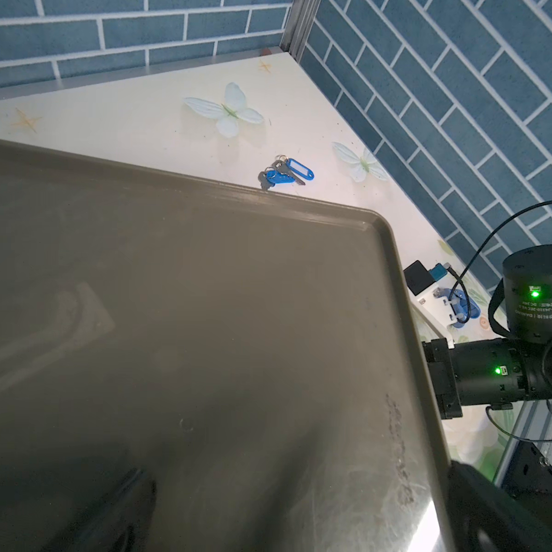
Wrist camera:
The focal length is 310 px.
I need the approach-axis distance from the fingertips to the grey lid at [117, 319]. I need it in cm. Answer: Still 3.6 centimetres.
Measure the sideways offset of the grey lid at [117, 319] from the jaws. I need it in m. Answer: About 0.067 metres left, I think.
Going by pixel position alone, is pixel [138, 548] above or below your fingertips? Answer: In the photo, pixel [138, 548] is below the fingertips.
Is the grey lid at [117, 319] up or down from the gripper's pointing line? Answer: It's up.
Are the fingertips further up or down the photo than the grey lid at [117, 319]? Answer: The fingertips are further down in the photo.
